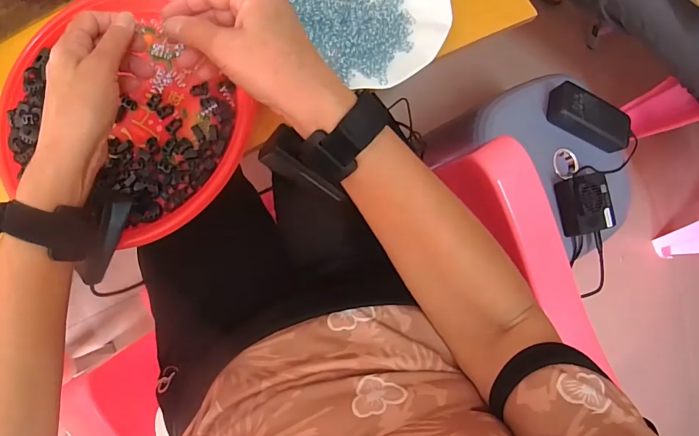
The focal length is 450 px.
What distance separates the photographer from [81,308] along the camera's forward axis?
0.834 m

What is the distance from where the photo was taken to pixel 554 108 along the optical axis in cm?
59.0

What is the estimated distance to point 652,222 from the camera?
3.176 feet

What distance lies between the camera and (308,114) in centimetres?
26.3

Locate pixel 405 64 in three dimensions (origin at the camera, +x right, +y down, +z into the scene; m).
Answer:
(0.050, -0.126, 0.357)

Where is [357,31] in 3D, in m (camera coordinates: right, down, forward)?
(0.013, -0.154, 0.353)

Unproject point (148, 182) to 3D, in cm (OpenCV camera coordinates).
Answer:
(-16.1, -3.1, 33.8)

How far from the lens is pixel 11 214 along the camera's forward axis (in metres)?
0.212

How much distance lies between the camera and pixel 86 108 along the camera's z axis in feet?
0.733

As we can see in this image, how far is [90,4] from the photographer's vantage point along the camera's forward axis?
33.6 cm

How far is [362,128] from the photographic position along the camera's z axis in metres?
0.262

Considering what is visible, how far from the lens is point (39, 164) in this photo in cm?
21.6
